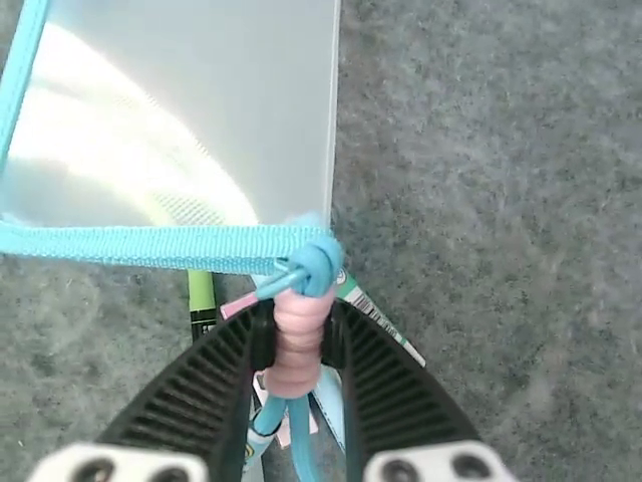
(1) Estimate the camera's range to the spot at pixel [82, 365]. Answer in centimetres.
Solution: 18.5
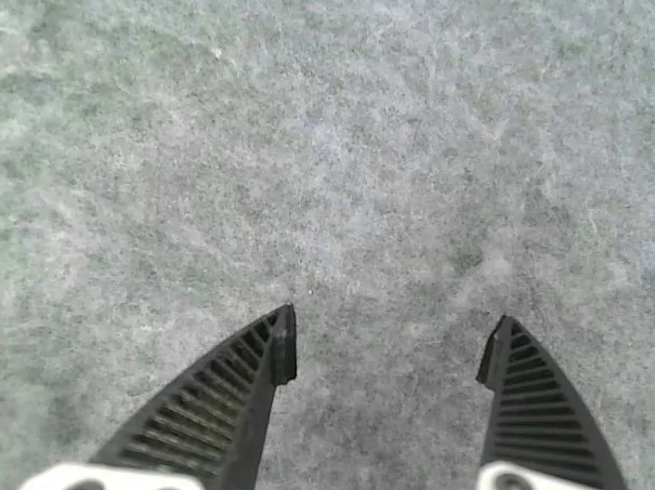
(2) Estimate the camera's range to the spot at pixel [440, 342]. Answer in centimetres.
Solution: 16.0
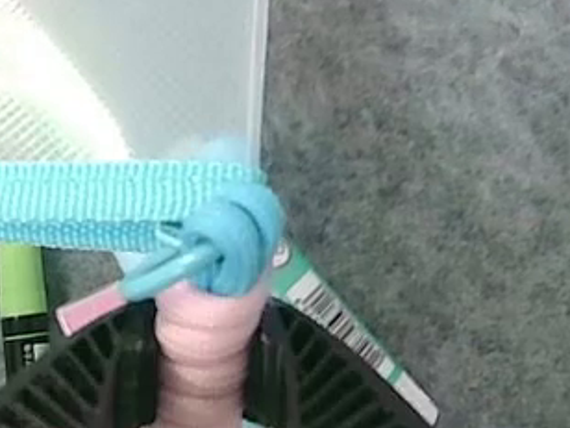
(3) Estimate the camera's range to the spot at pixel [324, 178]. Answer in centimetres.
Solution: 20.0
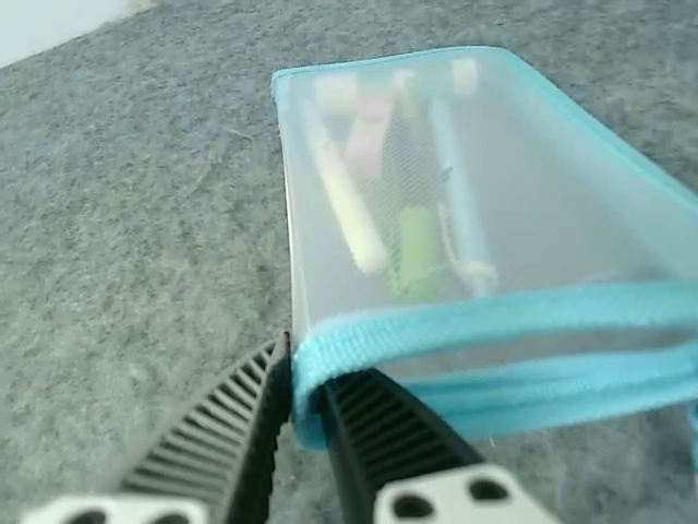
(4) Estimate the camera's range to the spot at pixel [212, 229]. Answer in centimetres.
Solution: 21.8
